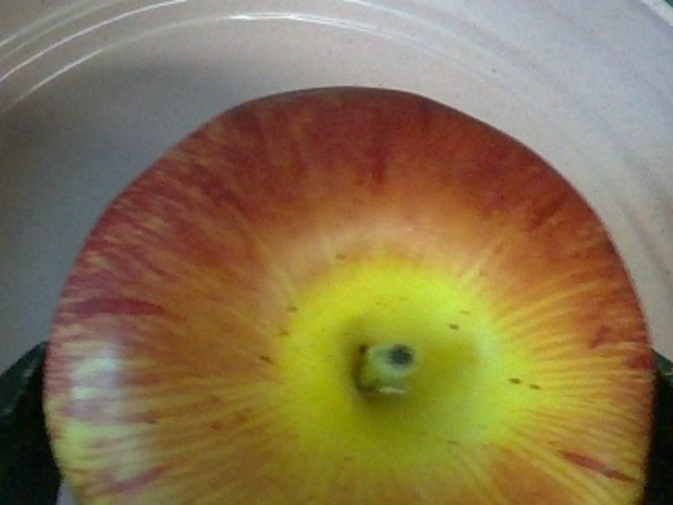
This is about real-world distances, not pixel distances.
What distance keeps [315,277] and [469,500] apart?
0.03 m

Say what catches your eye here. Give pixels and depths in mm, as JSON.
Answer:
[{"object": "round red-and-yellow apple", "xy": [355, 372], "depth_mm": 74}]

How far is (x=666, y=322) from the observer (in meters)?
0.14

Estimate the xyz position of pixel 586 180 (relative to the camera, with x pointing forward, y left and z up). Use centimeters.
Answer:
(14.4, -4.7, 1.4)

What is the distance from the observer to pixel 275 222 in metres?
0.07

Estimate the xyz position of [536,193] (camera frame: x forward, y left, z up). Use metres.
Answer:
(0.082, -0.022, 0.007)

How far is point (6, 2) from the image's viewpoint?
0.12 metres

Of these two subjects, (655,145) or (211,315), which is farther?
(655,145)

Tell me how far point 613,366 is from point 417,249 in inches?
0.91

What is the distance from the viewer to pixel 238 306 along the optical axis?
7.3cm

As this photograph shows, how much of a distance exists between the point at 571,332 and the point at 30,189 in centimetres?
9.8

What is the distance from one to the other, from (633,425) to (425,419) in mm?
22

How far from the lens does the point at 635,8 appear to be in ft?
0.46

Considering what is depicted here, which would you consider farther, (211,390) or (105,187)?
(105,187)

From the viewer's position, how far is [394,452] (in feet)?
0.24

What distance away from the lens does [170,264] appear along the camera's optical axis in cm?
7.4

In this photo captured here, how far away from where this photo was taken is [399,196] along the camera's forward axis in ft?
0.25
